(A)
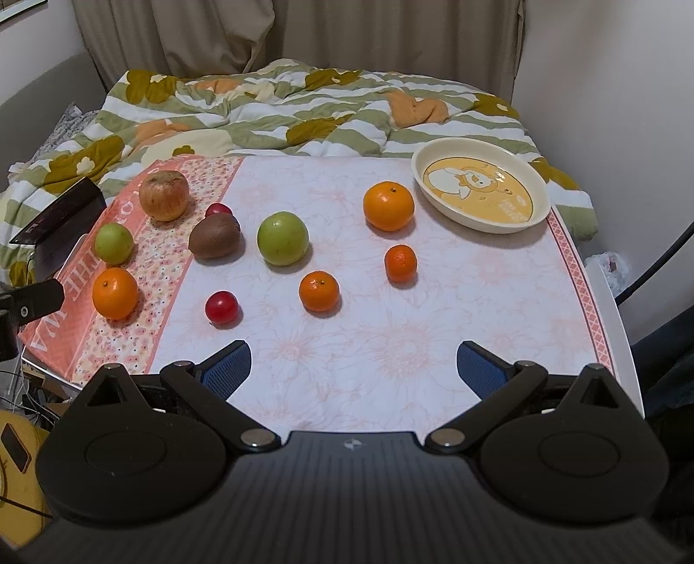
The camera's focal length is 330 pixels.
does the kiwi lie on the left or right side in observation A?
left
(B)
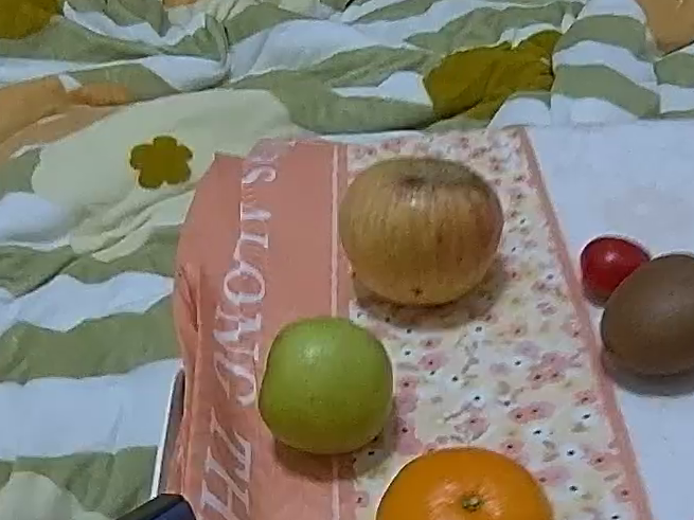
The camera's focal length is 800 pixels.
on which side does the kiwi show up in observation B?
right
